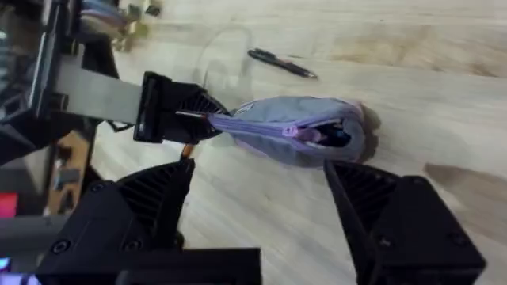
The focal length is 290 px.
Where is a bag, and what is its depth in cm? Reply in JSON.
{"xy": [303, 130], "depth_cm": 28.9}
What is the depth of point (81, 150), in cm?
160.4
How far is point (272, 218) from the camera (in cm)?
42.5
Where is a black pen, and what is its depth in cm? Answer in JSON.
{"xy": [257, 54], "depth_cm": 46.5}
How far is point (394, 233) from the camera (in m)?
0.11
